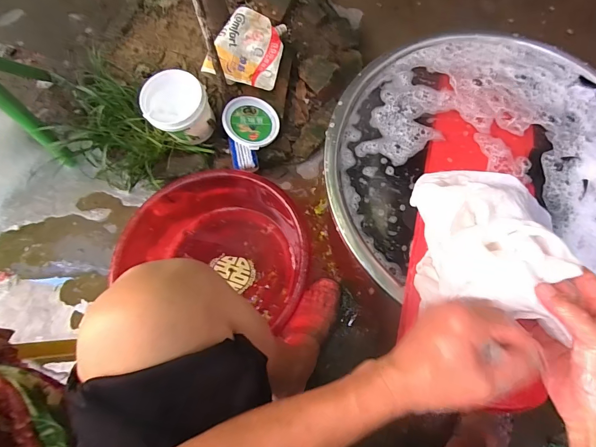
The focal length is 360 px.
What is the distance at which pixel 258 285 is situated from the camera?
77.3 centimetres

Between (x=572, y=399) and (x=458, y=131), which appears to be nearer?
(x=572, y=399)

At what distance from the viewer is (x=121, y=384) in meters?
0.29

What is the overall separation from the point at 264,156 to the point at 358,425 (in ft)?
2.06

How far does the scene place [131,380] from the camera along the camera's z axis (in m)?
0.30

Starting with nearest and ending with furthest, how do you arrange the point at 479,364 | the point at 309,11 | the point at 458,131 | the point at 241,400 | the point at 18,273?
the point at 479,364 → the point at 241,400 → the point at 458,131 → the point at 18,273 → the point at 309,11

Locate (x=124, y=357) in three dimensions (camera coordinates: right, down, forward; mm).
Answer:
(-131, 101, 303)

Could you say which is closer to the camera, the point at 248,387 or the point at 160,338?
the point at 160,338

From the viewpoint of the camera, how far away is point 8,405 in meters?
0.42

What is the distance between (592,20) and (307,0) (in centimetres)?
81.8

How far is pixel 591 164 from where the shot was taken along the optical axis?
1.975 ft

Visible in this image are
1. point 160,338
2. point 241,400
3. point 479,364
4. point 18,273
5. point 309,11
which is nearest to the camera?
point 479,364

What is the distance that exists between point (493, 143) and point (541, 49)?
25.1 cm

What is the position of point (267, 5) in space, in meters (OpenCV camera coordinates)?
(-0.080, -0.592, 0.944)

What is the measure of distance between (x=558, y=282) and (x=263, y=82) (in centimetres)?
70.8

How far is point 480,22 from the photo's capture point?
939mm

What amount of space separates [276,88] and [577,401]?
78.0 centimetres

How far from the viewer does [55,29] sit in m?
1.17

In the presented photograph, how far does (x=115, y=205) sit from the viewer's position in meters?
0.88

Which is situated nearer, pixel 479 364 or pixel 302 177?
pixel 479 364

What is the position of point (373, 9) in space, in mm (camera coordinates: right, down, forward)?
(219, -617, 968)

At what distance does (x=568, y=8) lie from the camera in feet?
3.03

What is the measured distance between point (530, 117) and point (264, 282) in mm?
629
